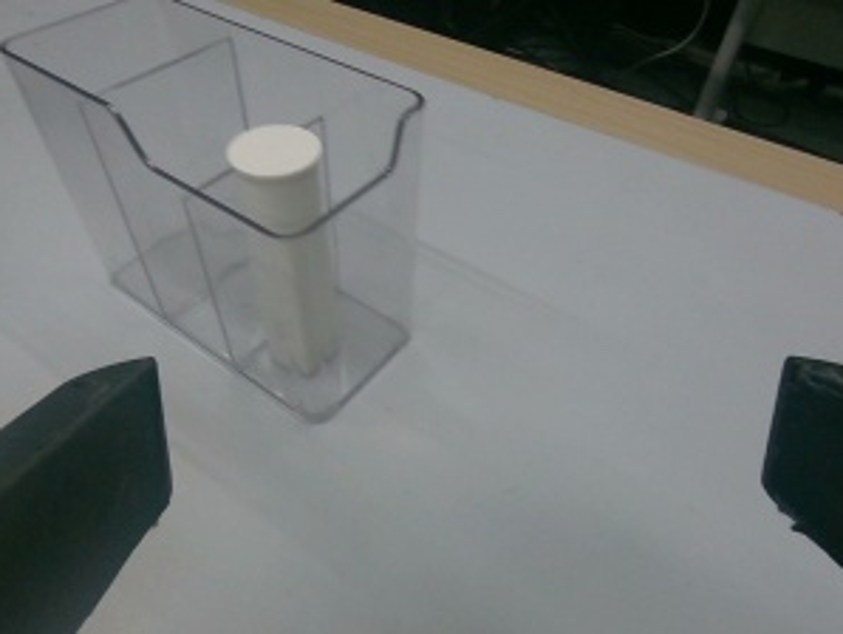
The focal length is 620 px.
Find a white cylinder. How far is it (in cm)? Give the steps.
Position in the image: (275, 151)
Opposite edges: (269, 125), (316, 370)
Apparent size = √((316 − 269)² + (370 − 125)²) = 249 px
True size ≈ 7.6 cm
Distance = focal length × true size ÷ apparent size = 620 × 7.6 ÷ 249 = 18.9 cm
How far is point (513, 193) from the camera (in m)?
0.312
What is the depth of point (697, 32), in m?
1.577
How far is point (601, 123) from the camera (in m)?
0.400
